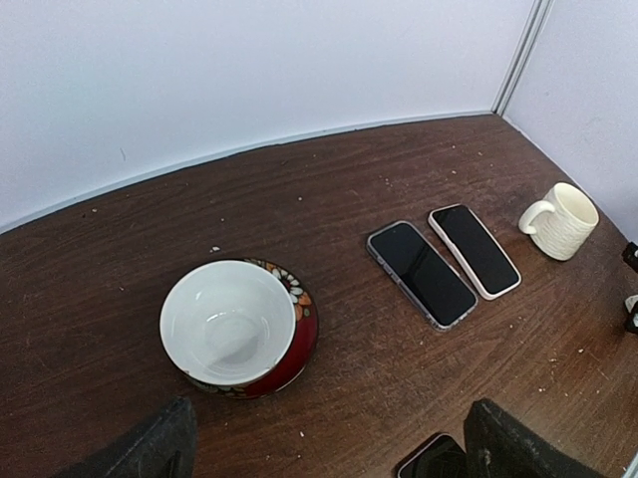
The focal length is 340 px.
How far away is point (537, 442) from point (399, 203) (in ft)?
1.440

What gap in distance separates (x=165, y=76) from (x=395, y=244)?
1.284 feet

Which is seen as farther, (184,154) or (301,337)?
(184,154)

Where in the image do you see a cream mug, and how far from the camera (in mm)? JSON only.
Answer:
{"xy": [560, 219], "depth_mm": 411}

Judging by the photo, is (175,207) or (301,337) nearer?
(301,337)

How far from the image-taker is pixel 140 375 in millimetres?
290

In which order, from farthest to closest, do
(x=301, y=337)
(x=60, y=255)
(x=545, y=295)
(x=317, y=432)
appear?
(x=545, y=295) > (x=60, y=255) > (x=301, y=337) > (x=317, y=432)

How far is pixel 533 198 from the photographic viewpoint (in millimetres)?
543

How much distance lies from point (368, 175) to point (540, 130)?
55.6cm

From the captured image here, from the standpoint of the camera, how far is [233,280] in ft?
1.005

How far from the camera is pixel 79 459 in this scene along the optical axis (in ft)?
0.730

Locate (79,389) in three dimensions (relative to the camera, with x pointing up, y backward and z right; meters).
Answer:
(-0.148, -0.266, -0.262)

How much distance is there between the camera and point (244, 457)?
0.852 feet

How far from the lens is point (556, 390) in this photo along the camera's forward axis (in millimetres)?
321

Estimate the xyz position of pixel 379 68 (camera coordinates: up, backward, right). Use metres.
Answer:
(0.328, -0.543, 0.093)

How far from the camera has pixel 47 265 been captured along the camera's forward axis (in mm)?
347

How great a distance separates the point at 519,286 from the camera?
0.413 meters

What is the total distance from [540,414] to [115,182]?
26.42 inches
